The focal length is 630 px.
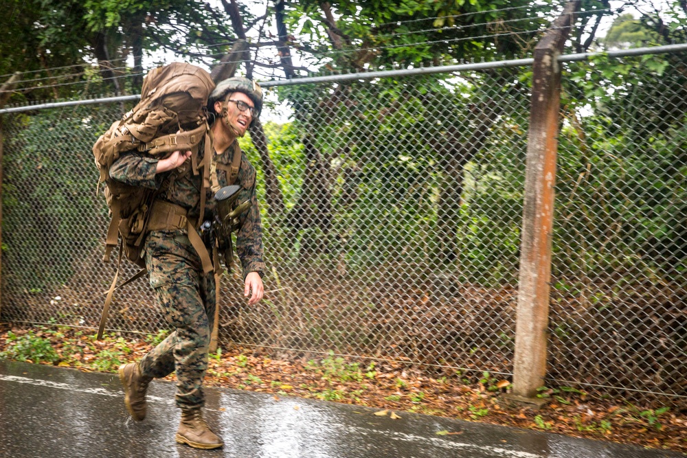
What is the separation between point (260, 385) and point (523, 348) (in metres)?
2.22

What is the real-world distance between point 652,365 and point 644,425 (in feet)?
1.64

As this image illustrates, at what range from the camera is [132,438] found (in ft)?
12.5

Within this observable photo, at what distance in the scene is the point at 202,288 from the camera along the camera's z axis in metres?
3.86

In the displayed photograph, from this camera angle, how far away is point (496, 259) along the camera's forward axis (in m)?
5.20

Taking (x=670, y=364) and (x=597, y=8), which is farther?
(x=597, y=8)

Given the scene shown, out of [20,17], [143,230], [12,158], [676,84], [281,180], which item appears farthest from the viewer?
[20,17]

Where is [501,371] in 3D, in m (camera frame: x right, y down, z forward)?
(1.27, 1.15, 5.12)

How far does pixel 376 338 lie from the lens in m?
5.76

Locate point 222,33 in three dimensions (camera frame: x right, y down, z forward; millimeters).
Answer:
(-1680, -2713, 8789)

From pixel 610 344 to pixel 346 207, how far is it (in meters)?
2.52

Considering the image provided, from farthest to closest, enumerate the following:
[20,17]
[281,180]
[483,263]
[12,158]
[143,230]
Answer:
[20,17]
[12,158]
[281,180]
[483,263]
[143,230]

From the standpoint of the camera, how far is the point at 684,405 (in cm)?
454

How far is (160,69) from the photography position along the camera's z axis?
3678mm

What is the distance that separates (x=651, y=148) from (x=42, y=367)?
550 cm

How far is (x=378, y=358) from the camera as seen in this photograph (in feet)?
18.5

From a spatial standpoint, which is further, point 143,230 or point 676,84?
point 676,84

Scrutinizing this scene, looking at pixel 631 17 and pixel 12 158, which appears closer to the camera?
pixel 631 17

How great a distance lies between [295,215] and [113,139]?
9.45ft

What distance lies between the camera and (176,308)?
3.61 metres

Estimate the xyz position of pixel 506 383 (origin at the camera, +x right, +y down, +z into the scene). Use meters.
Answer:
(1.30, 1.23, 5.06)

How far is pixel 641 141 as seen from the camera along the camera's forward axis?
457cm

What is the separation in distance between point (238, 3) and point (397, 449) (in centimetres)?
673
